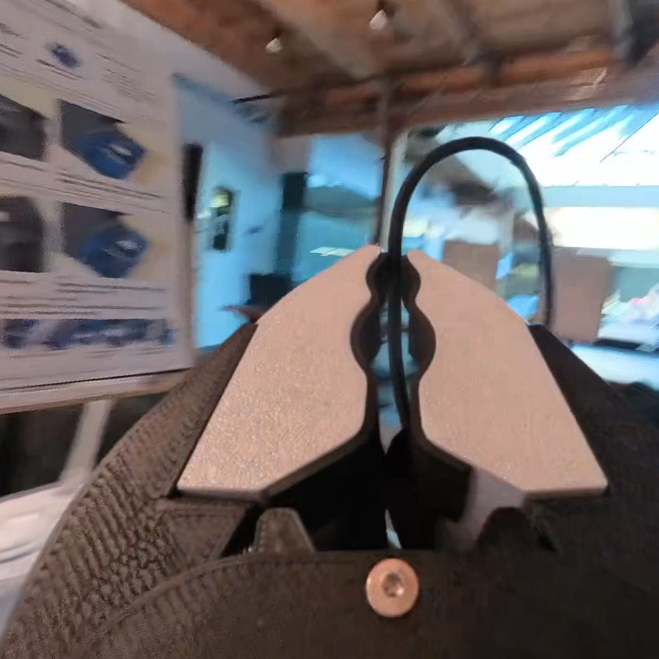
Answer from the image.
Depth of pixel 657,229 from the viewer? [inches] 169.9in
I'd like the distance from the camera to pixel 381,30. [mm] 3942mm
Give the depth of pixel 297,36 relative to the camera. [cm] 433.4cm
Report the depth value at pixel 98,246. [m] 0.523m
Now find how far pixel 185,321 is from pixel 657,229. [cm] 547.6cm
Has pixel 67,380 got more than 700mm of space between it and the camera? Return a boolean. false
